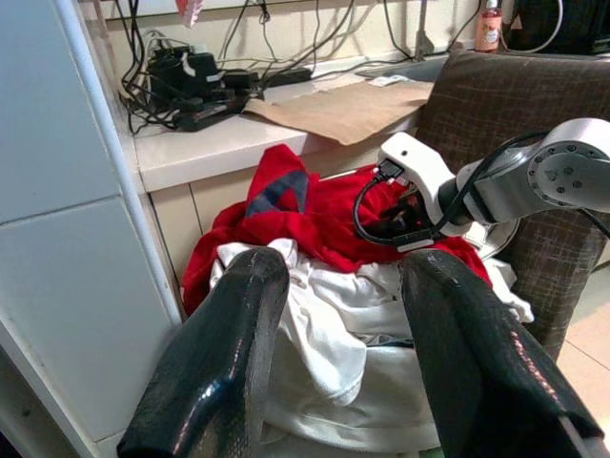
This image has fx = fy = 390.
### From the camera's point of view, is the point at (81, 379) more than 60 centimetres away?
No.

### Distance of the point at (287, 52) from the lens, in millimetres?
1103 millimetres.

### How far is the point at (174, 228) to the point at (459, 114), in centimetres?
51.9 centimetres.

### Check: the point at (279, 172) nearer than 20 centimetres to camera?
No.

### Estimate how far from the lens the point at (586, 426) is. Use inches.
2.4 inches.

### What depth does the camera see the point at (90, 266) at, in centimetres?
31.7 centimetres.

